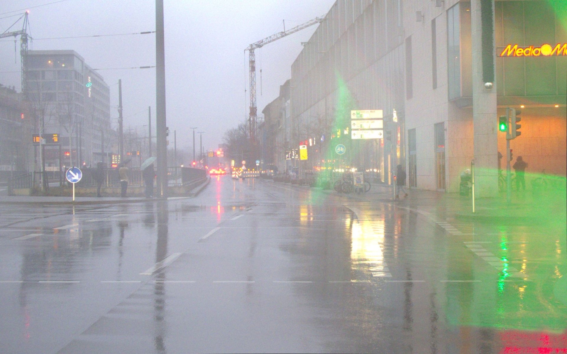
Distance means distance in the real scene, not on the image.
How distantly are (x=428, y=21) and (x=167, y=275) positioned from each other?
1799 inches

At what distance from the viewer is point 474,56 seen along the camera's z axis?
181 ft

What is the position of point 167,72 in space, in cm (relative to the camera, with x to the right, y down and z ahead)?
(-509, -451, 4524)

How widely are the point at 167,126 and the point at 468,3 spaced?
15.3m

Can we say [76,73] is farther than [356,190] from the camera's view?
No

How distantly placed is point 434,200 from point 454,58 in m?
8.92

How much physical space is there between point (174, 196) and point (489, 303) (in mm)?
14563

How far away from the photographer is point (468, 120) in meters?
50.4

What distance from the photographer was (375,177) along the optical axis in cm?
5635

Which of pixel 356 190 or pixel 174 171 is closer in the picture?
pixel 174 171

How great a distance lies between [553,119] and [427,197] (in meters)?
8.68

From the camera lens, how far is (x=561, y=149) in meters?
50.6

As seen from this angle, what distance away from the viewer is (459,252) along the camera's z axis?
166ft

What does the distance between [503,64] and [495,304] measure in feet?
34.4

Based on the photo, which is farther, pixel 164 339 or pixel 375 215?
pixel 375 215

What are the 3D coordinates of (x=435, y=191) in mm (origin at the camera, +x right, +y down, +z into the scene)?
(8500, 991, 55981)

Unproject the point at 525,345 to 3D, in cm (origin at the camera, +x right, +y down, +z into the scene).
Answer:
(205, 144, 852)

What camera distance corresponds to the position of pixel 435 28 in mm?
55061

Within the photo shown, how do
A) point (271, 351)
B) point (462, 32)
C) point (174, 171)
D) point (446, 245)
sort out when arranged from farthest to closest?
point (446, 245), point (462, 32), point (174, 171), point (271, 351)

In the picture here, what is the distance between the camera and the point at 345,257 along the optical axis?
185 ft

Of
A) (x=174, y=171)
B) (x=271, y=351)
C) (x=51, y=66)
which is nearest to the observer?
(x=271, y=351)

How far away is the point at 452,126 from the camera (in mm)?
51011

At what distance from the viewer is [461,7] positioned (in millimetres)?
49468
